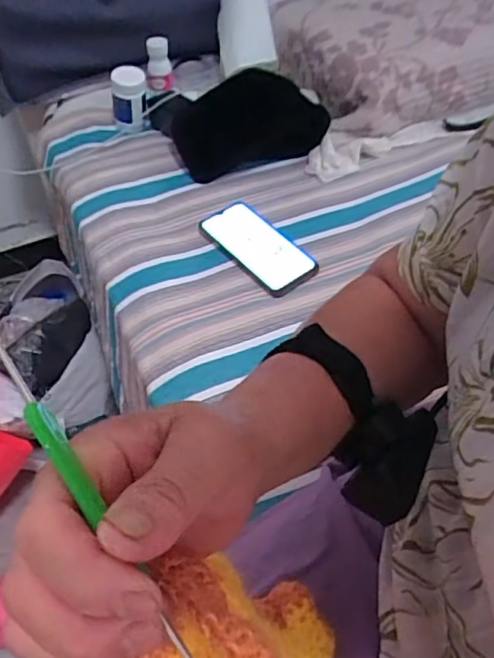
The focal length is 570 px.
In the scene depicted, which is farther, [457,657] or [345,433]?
[457,657]

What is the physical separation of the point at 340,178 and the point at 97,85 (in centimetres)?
51.3

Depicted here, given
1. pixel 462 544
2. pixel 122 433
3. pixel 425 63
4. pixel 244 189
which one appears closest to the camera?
pixel 122 433

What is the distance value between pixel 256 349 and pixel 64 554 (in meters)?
0.50

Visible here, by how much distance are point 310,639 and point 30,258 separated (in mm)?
1341

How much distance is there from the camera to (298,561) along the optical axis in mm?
413

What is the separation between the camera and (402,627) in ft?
1.23

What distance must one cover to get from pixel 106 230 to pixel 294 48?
543 mm

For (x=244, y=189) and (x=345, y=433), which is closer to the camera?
(x=345, y=433)

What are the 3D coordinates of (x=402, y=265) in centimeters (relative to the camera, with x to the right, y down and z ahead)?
(10.2, -4.2, 37.5)

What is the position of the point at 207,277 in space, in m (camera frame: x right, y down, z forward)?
(-0.051, -0.067, 0.731)

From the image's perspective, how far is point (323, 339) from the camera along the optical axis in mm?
321

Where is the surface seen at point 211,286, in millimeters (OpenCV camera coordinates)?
(-45, -54, 720)

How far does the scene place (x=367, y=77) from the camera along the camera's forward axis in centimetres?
91.5

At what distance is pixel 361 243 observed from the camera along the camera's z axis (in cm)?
79.0

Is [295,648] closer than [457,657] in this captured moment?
Yes

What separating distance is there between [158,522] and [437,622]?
11.10 inches

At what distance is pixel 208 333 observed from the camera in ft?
2.19

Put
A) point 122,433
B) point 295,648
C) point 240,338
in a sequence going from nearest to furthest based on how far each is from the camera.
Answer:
point 122,433 < point 295,648 < point 240,338

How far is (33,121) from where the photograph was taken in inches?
42.81

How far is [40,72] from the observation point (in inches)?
40.91

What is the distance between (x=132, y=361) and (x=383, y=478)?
0.42 m

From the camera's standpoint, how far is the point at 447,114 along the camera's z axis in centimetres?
102.9
